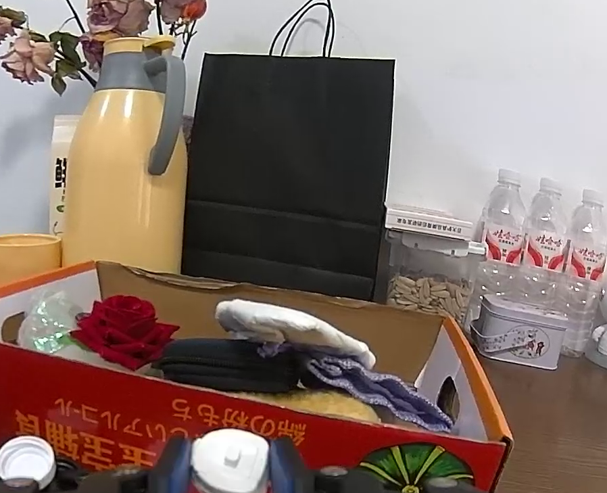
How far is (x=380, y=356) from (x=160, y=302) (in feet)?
0.66

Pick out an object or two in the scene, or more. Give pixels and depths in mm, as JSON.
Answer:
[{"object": "box", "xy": [94, 404], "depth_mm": 211}, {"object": "square nub", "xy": [232, 464], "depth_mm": 113}]

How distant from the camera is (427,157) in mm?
688

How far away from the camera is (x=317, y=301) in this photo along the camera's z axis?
420 millimetres

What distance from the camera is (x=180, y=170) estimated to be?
54.4 centimetres

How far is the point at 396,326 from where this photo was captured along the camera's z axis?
1.360 ft

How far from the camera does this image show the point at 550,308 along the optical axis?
61.2cm

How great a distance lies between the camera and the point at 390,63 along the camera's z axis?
563 mm

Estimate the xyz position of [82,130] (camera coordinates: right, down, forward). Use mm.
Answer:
(-238, -135, 510)

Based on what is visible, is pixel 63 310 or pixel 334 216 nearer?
pixel 63 310

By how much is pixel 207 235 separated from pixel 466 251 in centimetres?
32.0

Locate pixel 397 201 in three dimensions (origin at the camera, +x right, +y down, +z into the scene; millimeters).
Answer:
(132, -64, 700)

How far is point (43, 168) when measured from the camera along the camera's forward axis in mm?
808

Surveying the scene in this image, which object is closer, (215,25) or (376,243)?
(376,243)

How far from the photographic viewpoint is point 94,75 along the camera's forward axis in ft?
2.15

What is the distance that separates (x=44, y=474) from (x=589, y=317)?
0.66 meters

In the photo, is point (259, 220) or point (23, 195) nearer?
point (259, 220)

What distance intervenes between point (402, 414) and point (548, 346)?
0.39 metres
